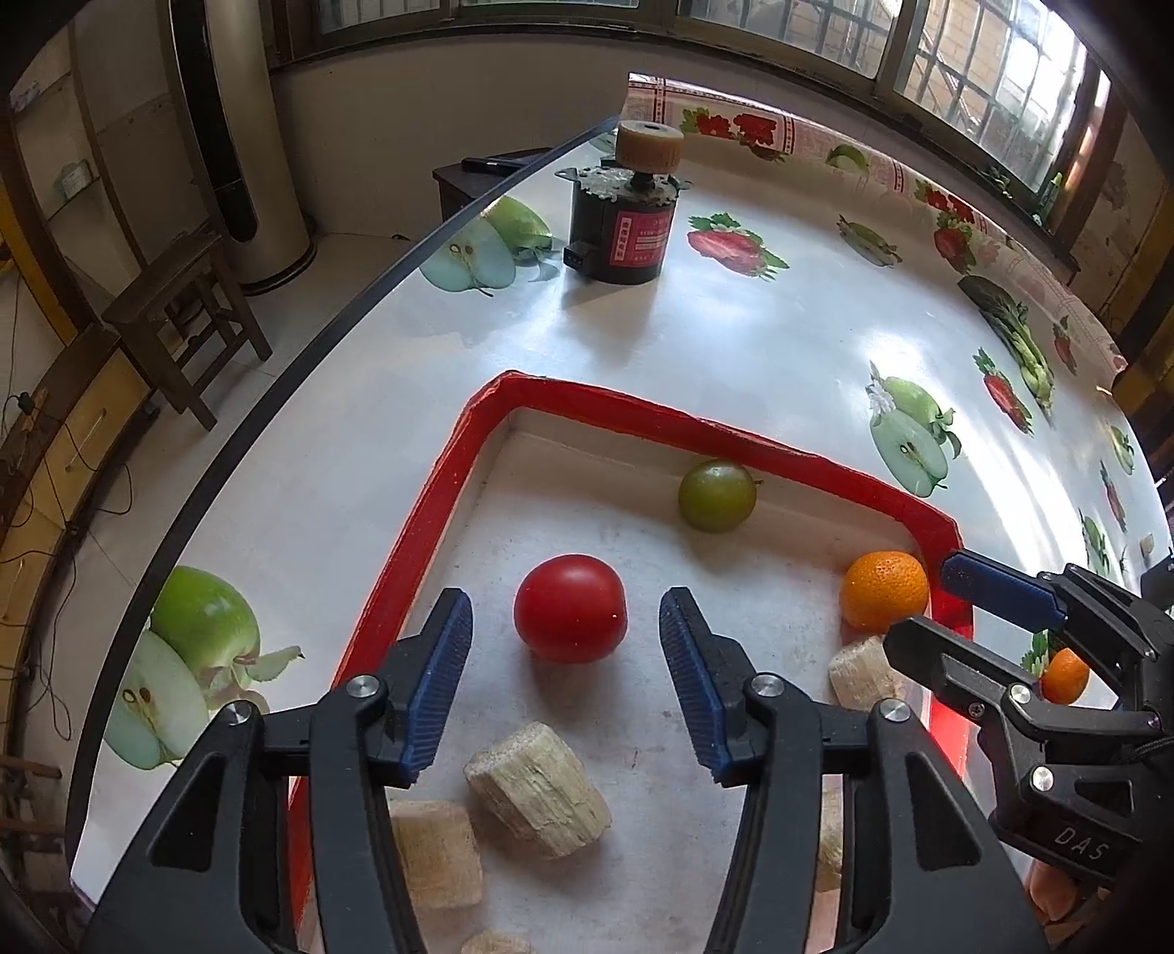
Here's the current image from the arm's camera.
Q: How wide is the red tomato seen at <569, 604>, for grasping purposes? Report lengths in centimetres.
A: 3.1 centimetres.
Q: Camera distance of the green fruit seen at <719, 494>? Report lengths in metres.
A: 0.148 metres.
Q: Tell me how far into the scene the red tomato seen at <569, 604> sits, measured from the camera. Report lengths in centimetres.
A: 11.8 centimetres.
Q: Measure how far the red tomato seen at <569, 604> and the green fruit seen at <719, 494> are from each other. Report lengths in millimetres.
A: 66 millimetres.
